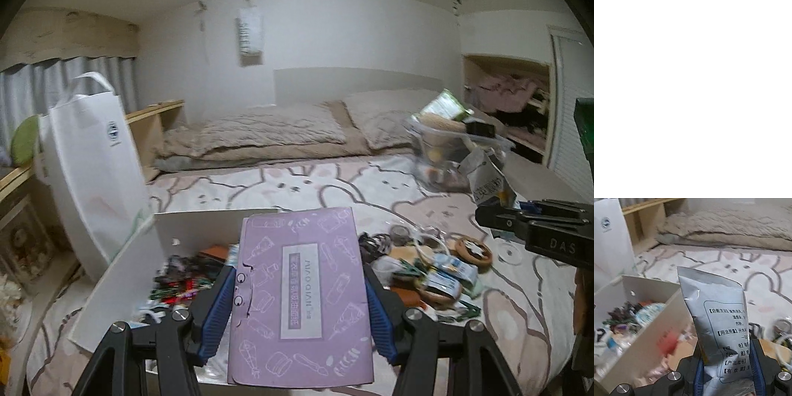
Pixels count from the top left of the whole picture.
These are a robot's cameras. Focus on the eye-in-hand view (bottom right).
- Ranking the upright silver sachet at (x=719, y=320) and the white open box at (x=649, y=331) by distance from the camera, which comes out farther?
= white open box
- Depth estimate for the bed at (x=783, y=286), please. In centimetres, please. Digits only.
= 51.3
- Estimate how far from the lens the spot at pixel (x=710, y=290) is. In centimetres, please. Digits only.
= 10.0
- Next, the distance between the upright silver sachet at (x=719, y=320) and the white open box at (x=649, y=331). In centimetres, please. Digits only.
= 26.1
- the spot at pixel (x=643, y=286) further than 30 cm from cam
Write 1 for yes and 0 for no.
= 1
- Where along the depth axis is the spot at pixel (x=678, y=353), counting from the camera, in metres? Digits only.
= 0.344
